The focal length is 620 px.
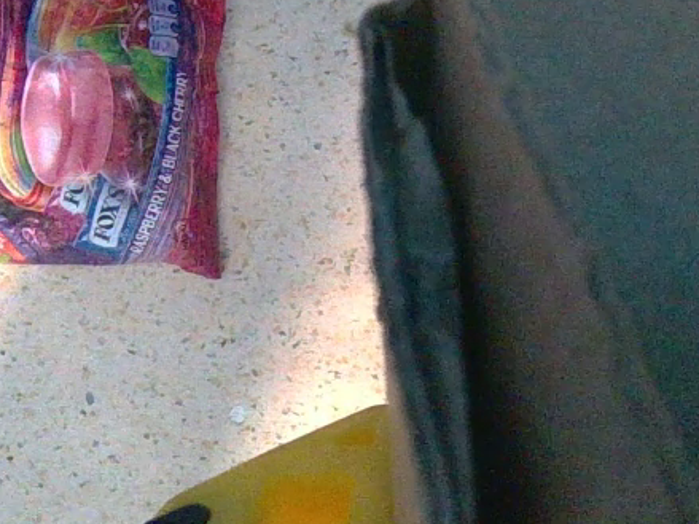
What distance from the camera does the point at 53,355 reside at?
0.932 ft

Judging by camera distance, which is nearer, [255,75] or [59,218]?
[59,218]

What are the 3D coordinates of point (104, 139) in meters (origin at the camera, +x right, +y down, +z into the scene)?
(-0.092, -0.047, 0.240)

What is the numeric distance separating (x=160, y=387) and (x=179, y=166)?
100 millimetres

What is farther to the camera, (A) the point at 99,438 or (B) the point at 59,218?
(A) the point at 99,438

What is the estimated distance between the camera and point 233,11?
27.4cm

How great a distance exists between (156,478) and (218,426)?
0.035m

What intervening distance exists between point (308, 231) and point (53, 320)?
0.116 meters

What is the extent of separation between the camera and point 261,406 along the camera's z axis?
0.939 ft

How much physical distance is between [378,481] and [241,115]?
0.231 metres

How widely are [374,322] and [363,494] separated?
0.214m

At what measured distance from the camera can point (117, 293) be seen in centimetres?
28.2

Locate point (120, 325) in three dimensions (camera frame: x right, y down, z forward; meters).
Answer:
(-0.099, 0.027, 0.283)

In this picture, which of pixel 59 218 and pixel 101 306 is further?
pixel 101 306

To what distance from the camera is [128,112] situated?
240 millimetres

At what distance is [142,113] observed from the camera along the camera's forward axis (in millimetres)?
242

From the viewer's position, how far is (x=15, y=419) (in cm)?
28.6

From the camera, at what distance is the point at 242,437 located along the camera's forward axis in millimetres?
287

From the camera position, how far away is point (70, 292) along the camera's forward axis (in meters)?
0.282

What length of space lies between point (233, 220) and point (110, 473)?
12.3 centimetres

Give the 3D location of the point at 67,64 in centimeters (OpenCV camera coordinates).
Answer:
(-10.4, -7.3, 23.4)
